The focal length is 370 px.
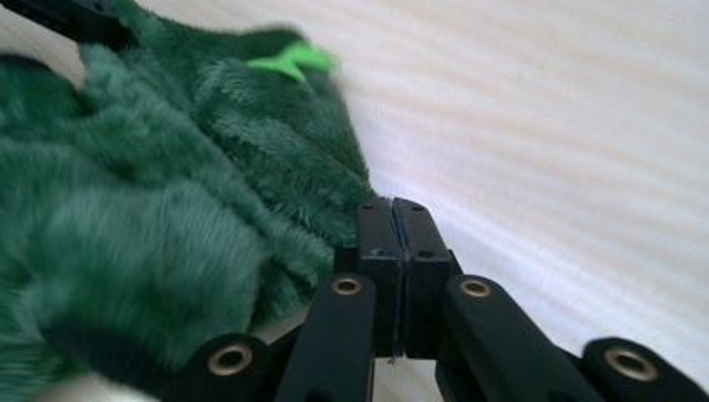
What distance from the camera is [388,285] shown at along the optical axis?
7.5 cm

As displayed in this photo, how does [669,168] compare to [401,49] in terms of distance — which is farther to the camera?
[401,49]

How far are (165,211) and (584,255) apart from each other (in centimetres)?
13.4

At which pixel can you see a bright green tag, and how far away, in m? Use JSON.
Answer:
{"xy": [292, 57], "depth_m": 0.133}

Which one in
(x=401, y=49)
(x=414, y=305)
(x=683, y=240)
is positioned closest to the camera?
(x=414, y=305)

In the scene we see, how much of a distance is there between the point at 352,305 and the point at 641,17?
0.662 ft

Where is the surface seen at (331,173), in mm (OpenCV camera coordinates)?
(-7, -8, 105)

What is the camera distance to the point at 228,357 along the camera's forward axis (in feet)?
0.186

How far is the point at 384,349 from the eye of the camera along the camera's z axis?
0.250 feet

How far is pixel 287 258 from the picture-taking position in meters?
0.099

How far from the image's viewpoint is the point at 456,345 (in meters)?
0.067

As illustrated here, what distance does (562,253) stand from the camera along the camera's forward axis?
0.128 metres

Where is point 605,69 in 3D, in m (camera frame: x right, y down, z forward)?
(0.111, -0.058, 0.160)

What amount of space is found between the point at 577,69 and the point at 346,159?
0.397 ft

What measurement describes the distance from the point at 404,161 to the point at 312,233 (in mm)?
61

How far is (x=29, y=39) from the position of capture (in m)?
0.206

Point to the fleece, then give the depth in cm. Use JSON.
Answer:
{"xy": [166, 208], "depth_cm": 9.3}

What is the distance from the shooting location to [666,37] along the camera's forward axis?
164 millimetres

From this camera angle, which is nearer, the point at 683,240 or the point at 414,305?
the point at 414,305
